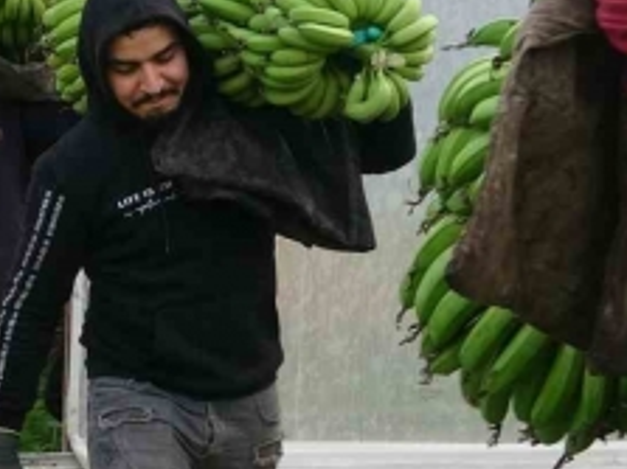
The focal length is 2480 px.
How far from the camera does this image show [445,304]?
3648mm

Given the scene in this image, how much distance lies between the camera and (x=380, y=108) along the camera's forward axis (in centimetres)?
564

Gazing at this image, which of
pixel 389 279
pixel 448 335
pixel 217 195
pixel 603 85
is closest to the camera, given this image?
pixel 603 85

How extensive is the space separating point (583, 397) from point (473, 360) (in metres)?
0.18

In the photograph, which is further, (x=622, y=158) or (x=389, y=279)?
(x=389, y=279)

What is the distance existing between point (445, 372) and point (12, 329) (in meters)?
2.15

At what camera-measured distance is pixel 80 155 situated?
5568 millimetres

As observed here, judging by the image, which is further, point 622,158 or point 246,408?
point 246,408

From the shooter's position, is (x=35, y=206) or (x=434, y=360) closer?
(x=434, y=360)

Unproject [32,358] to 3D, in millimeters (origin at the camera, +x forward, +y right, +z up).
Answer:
(5706, -639, -281)

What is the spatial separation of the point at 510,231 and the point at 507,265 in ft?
0.15

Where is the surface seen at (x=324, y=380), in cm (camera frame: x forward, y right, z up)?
(772, 4, -45)

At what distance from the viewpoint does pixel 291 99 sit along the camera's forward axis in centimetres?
553

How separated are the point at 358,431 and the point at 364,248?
2022 mm

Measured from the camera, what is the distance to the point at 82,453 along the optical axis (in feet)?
25.2

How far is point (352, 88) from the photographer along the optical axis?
5624mm

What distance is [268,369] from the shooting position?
18.6 feet

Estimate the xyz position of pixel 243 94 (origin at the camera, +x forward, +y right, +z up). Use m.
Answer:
(5.64, -0.16, 0.32)

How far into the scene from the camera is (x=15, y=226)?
23.1ft

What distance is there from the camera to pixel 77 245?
5.58m

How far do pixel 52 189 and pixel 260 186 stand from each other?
18.4 inches

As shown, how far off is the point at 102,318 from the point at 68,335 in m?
2.03

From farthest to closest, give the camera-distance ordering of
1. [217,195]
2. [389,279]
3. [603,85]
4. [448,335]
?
[389,279]
[217,195]
[448,335]
[603,85]
